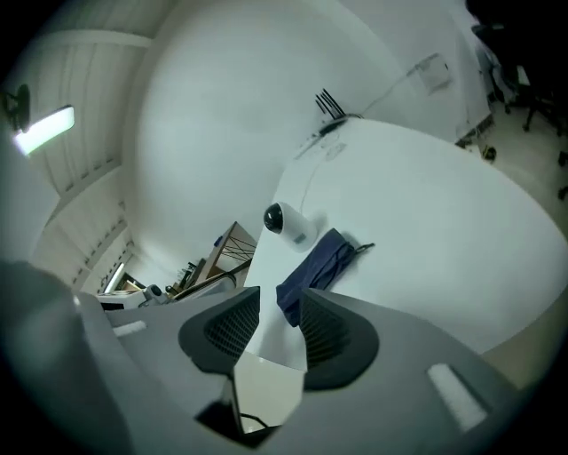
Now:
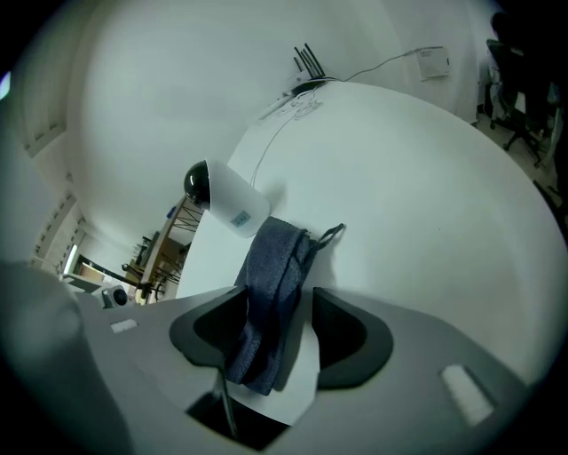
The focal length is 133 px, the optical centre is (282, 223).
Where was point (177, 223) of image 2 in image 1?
[224, 251]
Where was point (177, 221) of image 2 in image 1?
[224, 249]
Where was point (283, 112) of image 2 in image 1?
[315, 153]
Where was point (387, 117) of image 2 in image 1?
[394, 154]
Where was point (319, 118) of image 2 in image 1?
[345, 159]
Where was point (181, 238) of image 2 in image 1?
[225, 265]
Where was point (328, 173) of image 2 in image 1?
[356, 204]
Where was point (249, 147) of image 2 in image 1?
[292, 185]
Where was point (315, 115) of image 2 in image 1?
[342, 156]
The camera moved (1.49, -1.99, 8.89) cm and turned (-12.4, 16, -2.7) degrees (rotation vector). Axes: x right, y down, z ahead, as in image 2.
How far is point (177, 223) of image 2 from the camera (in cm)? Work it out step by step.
Match in image 1: (224, 251)
Lens distortion: too large to triangulate
Depth ~ 157.1 cm
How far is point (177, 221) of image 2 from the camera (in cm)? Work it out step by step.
Match in image 1: (224, 249)
Lens distortion: too large to triangulate
Depth ~ 154.1 cm
